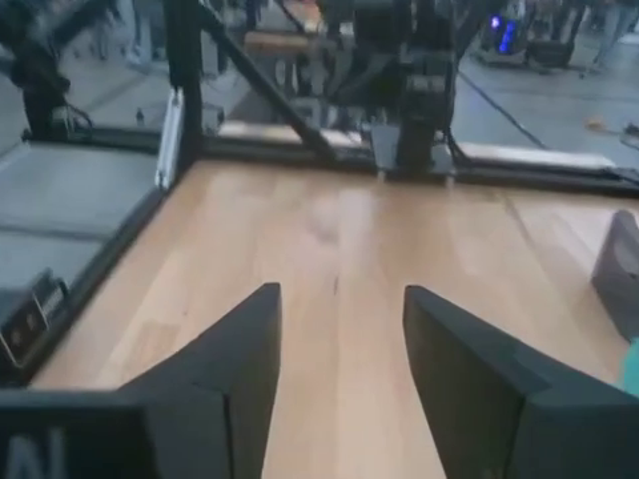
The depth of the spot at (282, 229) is 0.540 m.
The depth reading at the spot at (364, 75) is 0.463 m.
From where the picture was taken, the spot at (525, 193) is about 0.685 m away.
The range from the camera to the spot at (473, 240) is 0.556 m.
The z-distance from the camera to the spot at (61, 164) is 2.553 m.
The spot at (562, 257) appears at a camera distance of 0.536 m.
